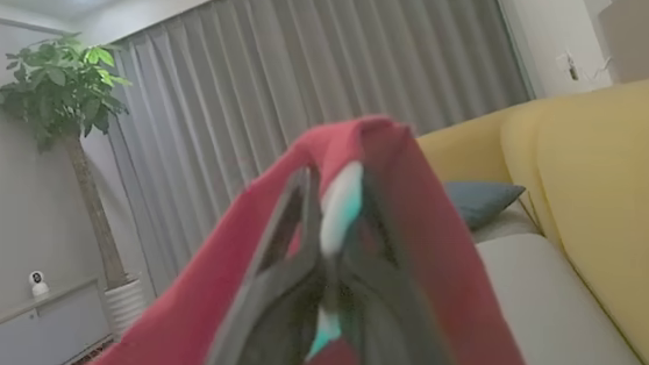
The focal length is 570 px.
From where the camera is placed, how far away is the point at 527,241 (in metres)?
1.540

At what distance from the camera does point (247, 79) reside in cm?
402.5

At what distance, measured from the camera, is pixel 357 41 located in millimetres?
3827

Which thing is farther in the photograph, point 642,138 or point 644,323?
point 644,323

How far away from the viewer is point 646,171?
2.019 ft

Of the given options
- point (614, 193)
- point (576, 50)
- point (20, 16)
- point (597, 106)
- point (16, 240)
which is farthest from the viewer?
point (20, 16)

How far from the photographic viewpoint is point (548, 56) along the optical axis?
262.2cm

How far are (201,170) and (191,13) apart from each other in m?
1.144

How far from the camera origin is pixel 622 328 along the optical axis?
3.039ft

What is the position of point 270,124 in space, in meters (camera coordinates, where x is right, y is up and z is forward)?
(-0.381, 0.407, 4.013)

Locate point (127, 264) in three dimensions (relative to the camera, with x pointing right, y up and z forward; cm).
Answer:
(-136.1, -56.2, 401.5)

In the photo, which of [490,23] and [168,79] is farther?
[168,79]

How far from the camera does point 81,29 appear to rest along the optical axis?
168.00 inches

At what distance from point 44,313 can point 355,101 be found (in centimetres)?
221.5

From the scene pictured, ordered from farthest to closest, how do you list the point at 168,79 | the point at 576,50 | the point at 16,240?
the point at 168,79
the point at 16,240
the point at 576,50

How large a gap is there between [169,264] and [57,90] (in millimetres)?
1526

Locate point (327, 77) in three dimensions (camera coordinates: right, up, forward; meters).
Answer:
(0.019, 0.724, 3.893)

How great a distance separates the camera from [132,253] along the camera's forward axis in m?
4.149

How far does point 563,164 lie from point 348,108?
2.772 m

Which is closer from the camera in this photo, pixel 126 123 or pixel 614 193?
pixel 614 193

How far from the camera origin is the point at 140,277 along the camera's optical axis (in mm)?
4150

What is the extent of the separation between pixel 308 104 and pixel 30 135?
1783 millimetres

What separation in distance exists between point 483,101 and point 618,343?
9.682ft
